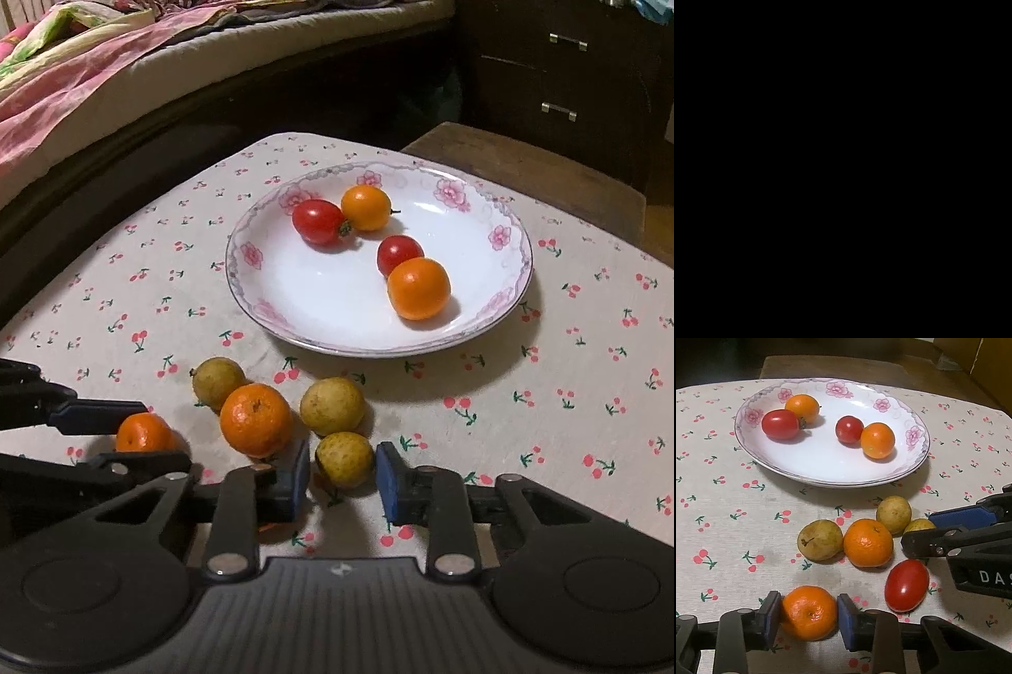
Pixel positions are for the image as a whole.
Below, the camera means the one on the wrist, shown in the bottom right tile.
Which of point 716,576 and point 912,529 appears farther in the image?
point 912,529

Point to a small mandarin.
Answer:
(810, 613)

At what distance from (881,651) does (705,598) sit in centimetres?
13.3

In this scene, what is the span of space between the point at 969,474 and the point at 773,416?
0.214 m

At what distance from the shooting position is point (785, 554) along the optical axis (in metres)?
0.186

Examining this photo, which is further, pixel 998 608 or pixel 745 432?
pixel 745 432

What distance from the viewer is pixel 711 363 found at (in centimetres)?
66.0

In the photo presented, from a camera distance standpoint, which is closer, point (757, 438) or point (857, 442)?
point (757, 438)

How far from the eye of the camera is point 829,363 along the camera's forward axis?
0.461 meters

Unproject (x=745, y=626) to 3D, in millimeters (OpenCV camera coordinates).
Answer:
(-39, 49, 96)

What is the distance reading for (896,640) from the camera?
0.260 ft

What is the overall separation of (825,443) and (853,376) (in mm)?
239

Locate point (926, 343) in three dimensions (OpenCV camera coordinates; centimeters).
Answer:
(49.8, -93.6, 128.1)

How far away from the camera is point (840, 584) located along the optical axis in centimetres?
17.8

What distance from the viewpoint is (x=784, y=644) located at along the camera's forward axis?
0.478 feet

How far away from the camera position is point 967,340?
0.974 m

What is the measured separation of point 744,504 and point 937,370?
1432 mm

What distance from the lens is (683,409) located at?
29.5 cm
